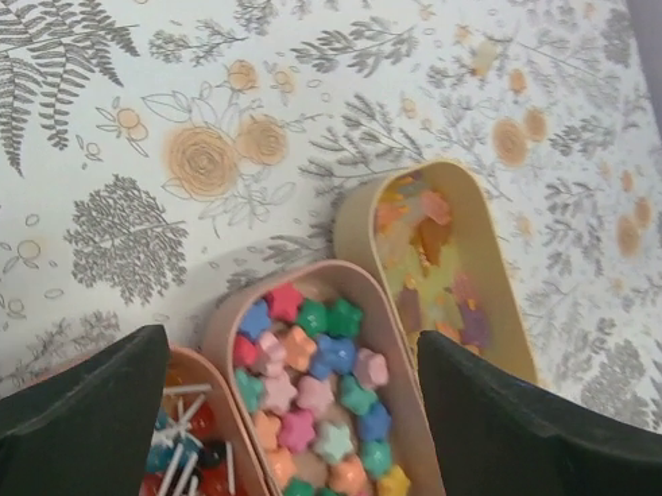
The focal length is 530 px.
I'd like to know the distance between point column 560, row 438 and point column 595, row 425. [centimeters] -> 1.1
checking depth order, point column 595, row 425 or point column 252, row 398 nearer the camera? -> point column 595, row 425
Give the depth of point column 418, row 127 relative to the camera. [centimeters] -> 37.9
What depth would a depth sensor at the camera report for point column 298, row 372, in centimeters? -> 28.8
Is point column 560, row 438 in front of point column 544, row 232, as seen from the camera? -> yes
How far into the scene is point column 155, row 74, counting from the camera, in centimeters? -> 27.4
